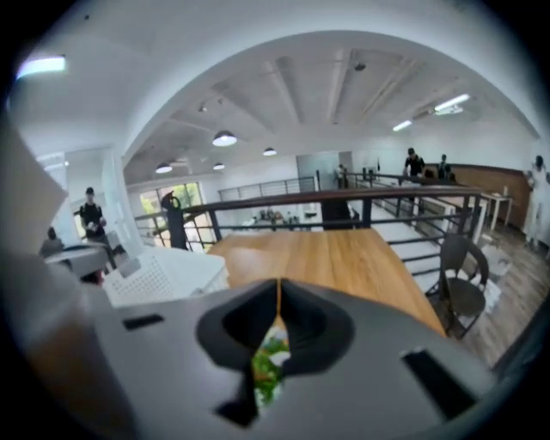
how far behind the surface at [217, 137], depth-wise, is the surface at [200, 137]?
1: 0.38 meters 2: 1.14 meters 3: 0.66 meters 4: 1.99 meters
4
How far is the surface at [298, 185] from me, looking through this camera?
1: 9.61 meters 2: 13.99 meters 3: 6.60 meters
3
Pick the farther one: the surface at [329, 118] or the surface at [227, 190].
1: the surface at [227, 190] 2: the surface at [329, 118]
1
